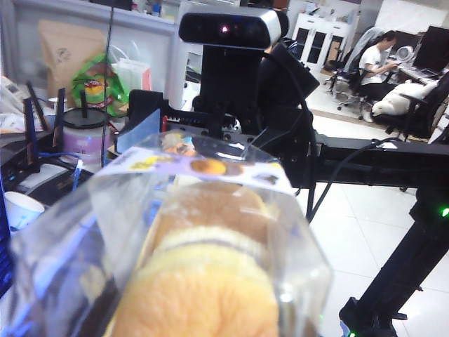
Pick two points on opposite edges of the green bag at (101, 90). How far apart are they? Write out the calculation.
Actual size: about 15.5 cm
Edges: (78, 106), (119, 79)
Size in the image = sqrt((119 - 78)^2 + (106 - 79)^2) = 49 px
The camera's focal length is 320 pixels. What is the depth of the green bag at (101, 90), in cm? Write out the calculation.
Distance from the camera = focal length * actual size / size in the image = 320 * 15.5 / 49 = 101.2 cm
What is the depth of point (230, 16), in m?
0.222
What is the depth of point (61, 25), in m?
1.038
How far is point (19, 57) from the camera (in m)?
1.162
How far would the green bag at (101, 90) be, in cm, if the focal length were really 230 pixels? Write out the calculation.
Distance from the camera = focal length * actual size / size in the image = 230 * 15.5 / 49 = 72.8 cm
